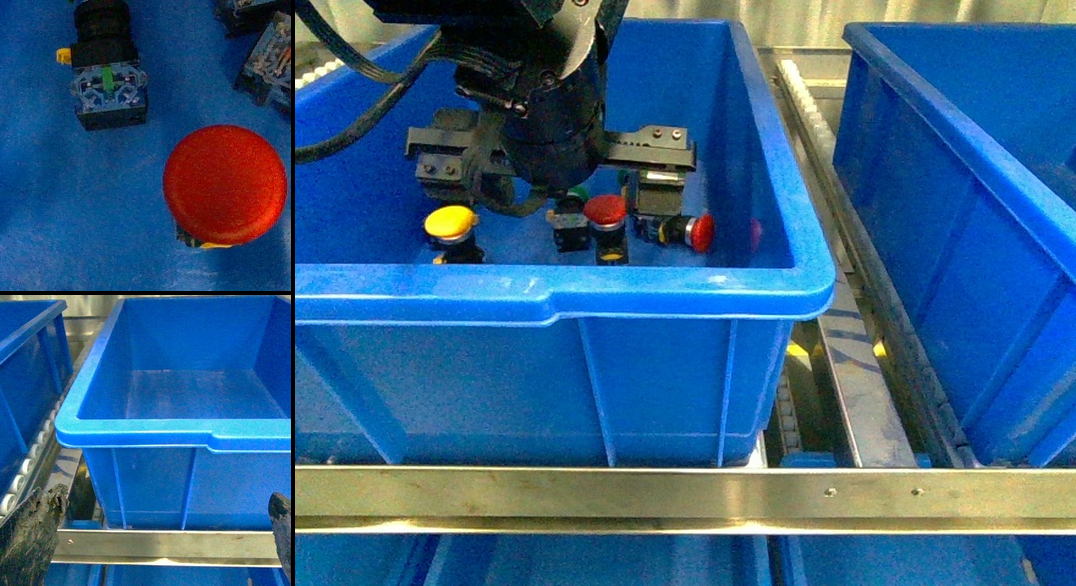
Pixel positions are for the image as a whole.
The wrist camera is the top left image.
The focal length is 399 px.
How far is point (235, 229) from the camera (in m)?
0.11
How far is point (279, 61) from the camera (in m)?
0.17
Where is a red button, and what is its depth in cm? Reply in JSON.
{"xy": [224, 184], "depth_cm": 11.6}
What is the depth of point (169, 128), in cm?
20.1
